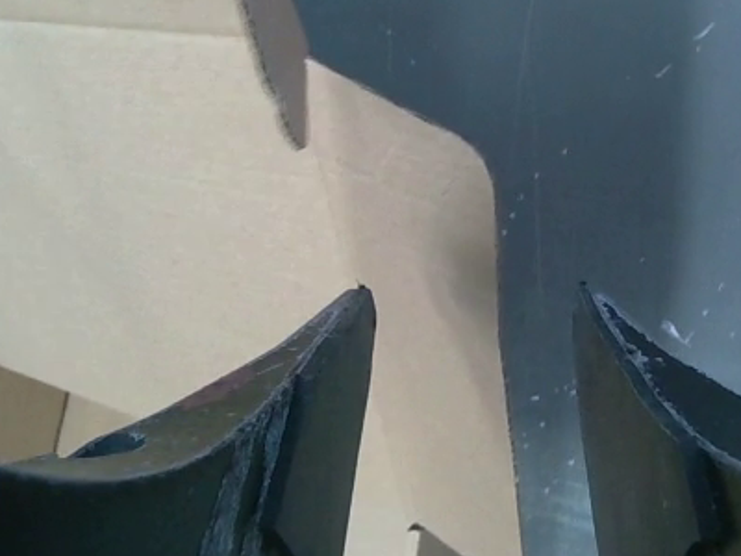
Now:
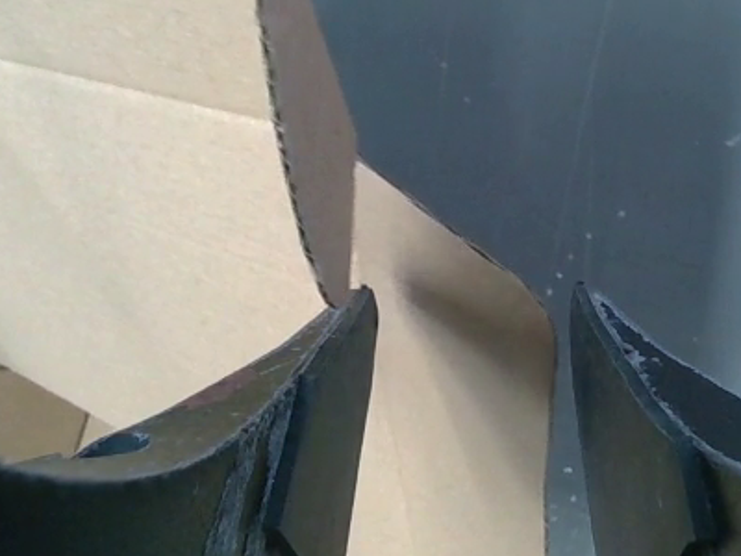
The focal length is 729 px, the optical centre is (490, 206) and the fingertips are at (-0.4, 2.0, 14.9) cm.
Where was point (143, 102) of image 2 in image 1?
[106, 37]
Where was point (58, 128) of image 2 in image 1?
[24, 80]
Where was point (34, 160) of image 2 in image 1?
[0, 118]
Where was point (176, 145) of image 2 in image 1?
[140, 77]
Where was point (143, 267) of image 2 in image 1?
[123, 227]
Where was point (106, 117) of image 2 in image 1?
[70, 59]
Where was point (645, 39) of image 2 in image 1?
out of view
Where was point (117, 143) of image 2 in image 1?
[82, 85]
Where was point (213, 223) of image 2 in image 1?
[185, 156]
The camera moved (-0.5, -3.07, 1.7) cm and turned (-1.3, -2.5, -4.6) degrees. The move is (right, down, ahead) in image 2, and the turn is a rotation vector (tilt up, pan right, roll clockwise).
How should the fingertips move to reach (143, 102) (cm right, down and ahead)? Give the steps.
Same point in image 1: (106, 37)
Lens distortion: small
Without the rotation = (106, 37) rotated by (1.3, 2.5, 4.6) degrees = (159, -5)
Shift in y = -5 - 102 = -107 px
Pixels from centre = -5 - 206 = -211 px
Depth = (focal length × move down - pixels from centre × move ahead) / shift = (729 × (-3.07) - (-211) × 1.7) / (-107) = (-2238.03 - (-358.7)) / (-107) = -1879.33 / (-107) = 17.6 cm
Right of the camera = (x - centre x) × depth / focal length = (143 - 490) × 17.6 / 729 = -8.4 cm
Down from the camera = (y - centre y) × depth / focal length = (102 - 206) × 17.6 / 729 = -2.5 cm
From the fingertips = (right, down, depth) - fingertips = (-8.4, -2.5, 17.6) - (-0.4, 2.0, 14.9) = (-8.0, -4.5, 2.7) cm
Between the fingers? no
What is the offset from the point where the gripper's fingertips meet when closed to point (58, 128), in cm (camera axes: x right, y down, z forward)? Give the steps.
Same point in image 1: (24, 80)
Lens distortion: small
Without the rotation = (24, 80) rotated by (1.3, 2.5, 4.6) degrees = (77, 31)
Shift in y = 31 - 128 = -97 px
Pixels from centre = 31 - 206 = -175 px
Depth = (focal length × move down - pixels from centre × move ahead) / shift = (729 × (-3.07) - (-175) × 1.7) / (-97) = (-2238.03 - (-297.5)) / (-97) = -1940.53 / (-97) = 20.0 cm
Right of the camera ≈ -12.0 cm
Down from the camera ≈ -2.2 cm
From the fingertips = (right, down, depth) - fingertips = (-12.0, -2.2, 20.0) - (-0.4, 2.0, 14.9) = (-11.6, -4.2, 5.1) cm
Between the fingers? no
